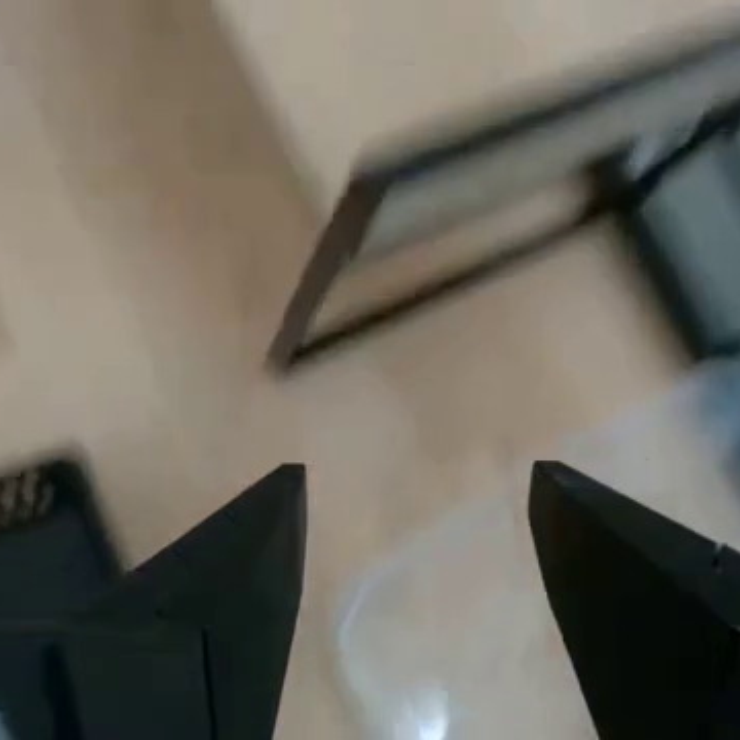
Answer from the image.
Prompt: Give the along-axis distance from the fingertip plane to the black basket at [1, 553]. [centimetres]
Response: 11.7 centimeters in the pointing direction.

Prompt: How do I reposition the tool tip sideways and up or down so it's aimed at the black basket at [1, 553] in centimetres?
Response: Adjust 14.5 centimeters to the left and 9.7 centimeters down.

